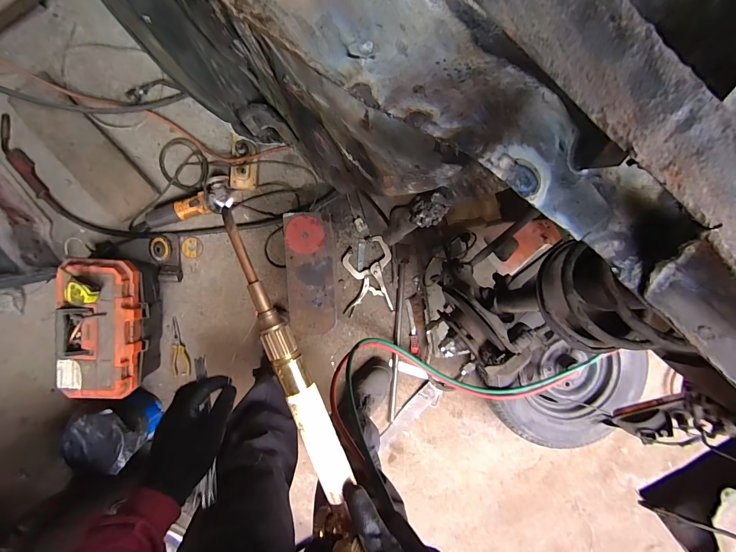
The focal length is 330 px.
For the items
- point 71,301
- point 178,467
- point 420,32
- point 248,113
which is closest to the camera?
point 420,32

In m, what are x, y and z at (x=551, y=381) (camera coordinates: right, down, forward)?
(0.608, 0.350, 1.109)

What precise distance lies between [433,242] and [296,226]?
431 millimetres

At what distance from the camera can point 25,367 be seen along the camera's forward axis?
1.124 m

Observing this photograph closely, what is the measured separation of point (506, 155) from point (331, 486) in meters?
0.284

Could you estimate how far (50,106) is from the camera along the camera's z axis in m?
1.029

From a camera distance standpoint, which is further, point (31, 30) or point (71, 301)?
point (31, 30)

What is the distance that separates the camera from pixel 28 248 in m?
1.003

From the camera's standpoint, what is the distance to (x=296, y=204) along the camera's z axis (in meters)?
1.139

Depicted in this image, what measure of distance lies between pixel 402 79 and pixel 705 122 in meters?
0.157

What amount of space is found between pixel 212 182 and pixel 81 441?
2.719 feet

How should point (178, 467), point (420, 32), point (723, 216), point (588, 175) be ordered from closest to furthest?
point (723, 216), point (588, 175), point (420, 32), point (178, 467)

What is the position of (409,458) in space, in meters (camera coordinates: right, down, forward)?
(0.156, 0.678, 1.240)

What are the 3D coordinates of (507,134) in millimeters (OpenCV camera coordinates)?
(74, -76, 179)

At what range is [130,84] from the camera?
108.2cm

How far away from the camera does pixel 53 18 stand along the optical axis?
3.393ft

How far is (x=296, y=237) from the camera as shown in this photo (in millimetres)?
885

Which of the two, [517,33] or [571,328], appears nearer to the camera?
[517,33]

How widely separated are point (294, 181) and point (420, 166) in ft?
3.130

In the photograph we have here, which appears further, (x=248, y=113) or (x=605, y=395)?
(x=605, y=395)

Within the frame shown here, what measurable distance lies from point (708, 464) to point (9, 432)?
1.958m

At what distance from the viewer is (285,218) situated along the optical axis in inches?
35.02

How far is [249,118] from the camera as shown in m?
0.505
